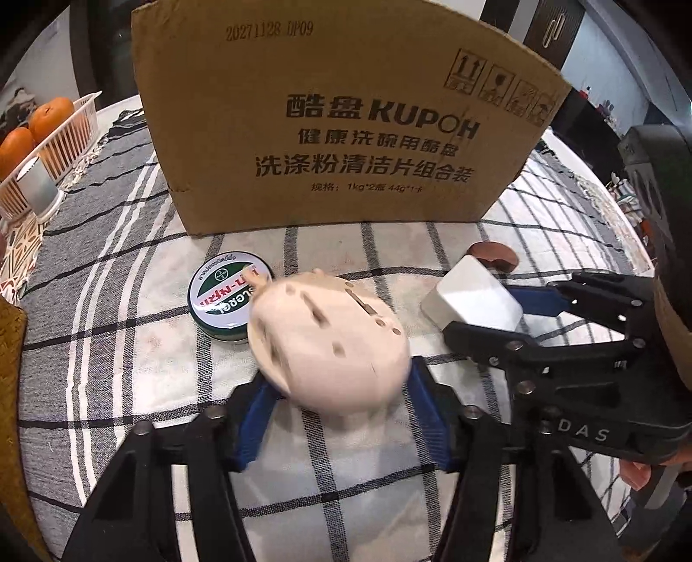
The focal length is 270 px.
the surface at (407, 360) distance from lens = 10.4 cm.
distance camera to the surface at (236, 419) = 7.5 cm.
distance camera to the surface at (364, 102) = 9.7 cm.
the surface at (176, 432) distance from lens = 6.7 cm.
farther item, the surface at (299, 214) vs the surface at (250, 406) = The surface at (299, 214).
